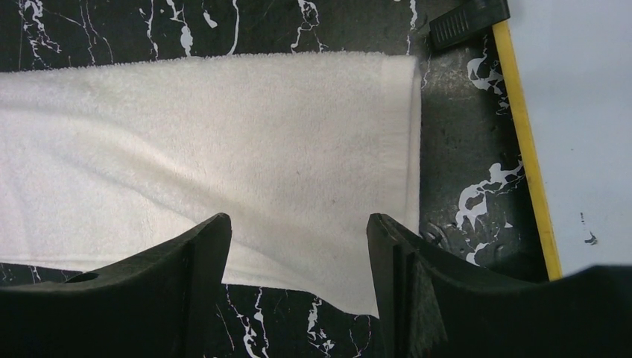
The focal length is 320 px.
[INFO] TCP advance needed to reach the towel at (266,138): 2.7 in
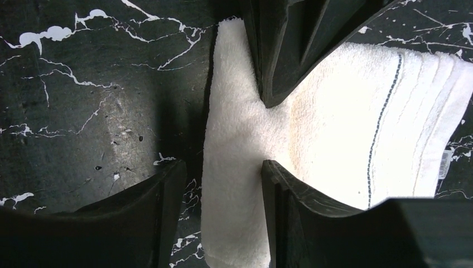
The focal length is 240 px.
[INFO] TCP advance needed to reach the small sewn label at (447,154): 2.0 in
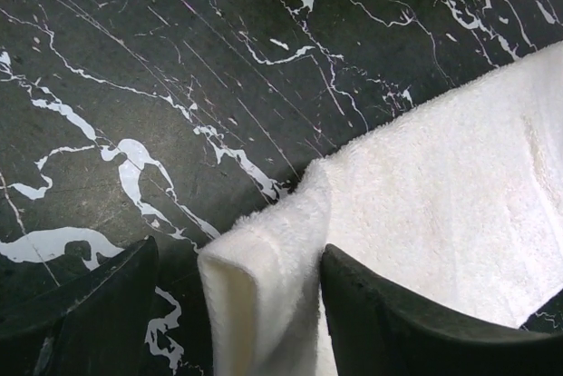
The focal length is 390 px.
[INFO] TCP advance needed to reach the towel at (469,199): 3.0 in
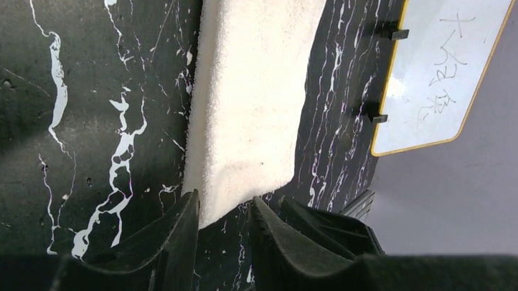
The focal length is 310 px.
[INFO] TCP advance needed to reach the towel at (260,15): 6.1 in
